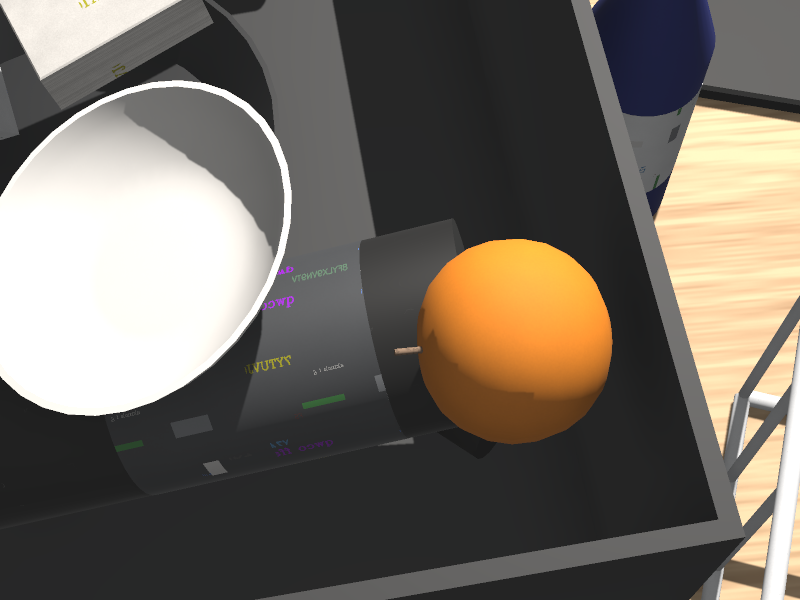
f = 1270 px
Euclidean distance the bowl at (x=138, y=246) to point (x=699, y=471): 10.0 in
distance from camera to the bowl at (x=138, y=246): 21.2 in
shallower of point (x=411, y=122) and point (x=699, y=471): point (x=699, y=471)
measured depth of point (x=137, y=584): 24.3 in
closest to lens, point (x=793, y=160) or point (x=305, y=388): point (x=305, y=388)
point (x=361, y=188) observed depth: 28.0 in
